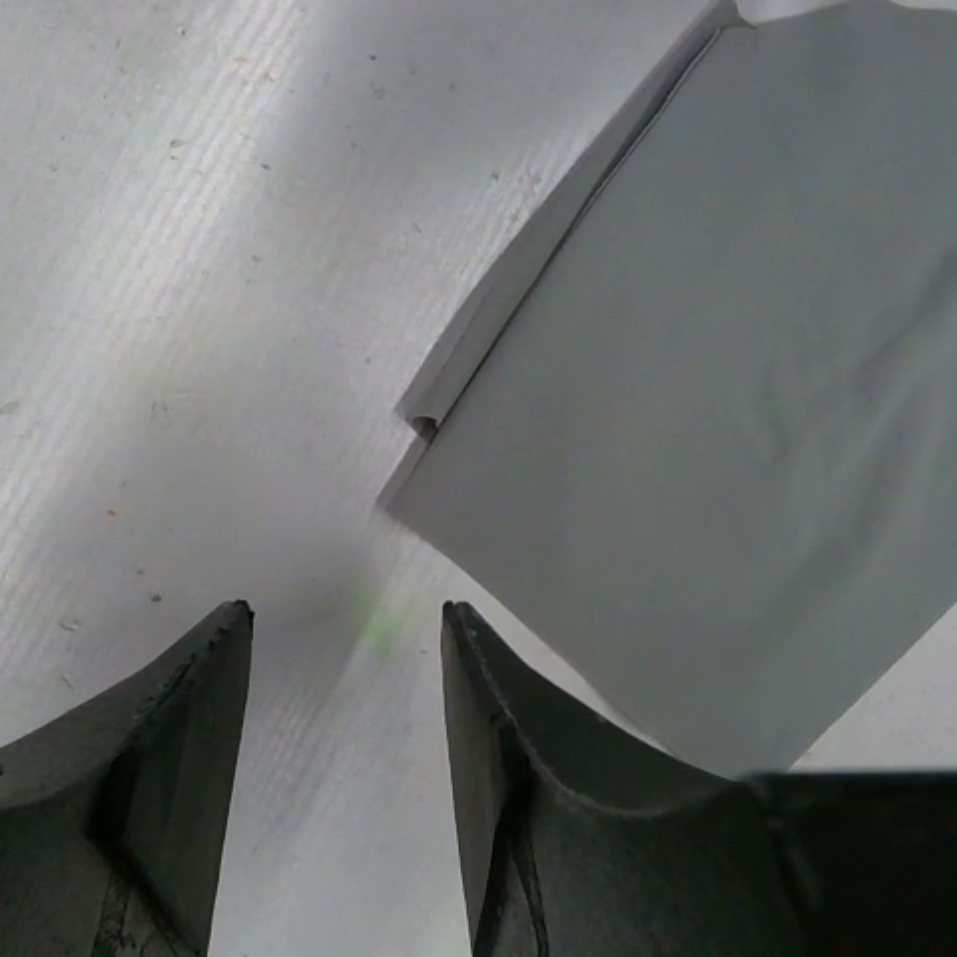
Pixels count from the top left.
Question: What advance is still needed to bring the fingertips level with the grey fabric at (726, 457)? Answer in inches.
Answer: 2.1 inches forward.

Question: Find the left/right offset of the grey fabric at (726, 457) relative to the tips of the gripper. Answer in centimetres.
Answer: Something like 9.3 centimetres to the right.

